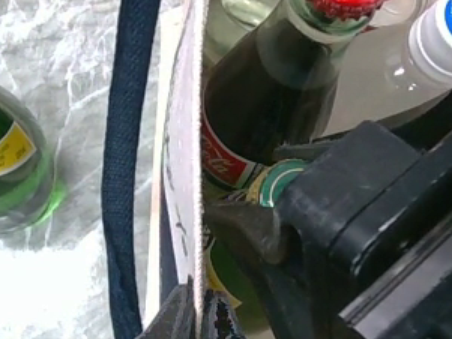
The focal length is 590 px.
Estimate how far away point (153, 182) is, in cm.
38.1
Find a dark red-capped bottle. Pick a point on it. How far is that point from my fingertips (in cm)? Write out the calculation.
Where the fingertips would meet: pixel (204, 301), depth: about 14.9 cm
Dark red-capped bottle: pixel (271, 89), depth: about 21.3 cm
Forward = object depth - fingertip depth = 21.3 - 14.9 = 6.4 cm
Right of the fingertips: about 2.2 cm
Down from the fingertips: about -6.9 cm
Total distance = sqrt(forward^2 + right^2 + down^2) = sqrt(6.4^2 + 2.2^2 + (-6.9)^2) = 9.7 cm
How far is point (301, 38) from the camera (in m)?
0.185
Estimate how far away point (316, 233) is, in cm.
10.4
